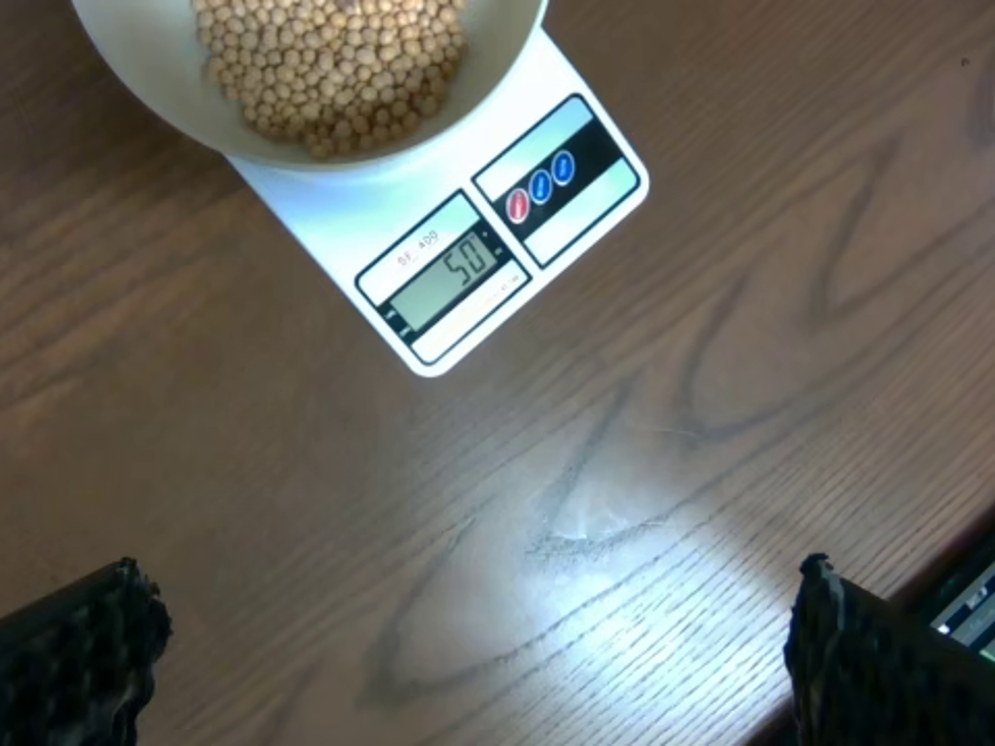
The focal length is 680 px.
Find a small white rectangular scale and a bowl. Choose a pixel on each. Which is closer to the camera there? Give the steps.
Small white rectangular scale: at (442, 237), depth ≈ 31.7 cm
Bowl: at (171, 75), depth ≈ 25.5 cm
Depths: 25.5 < 31.7
Closer to the camera: bowl
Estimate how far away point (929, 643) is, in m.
0.074
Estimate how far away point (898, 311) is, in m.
0.365
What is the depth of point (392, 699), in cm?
34.2
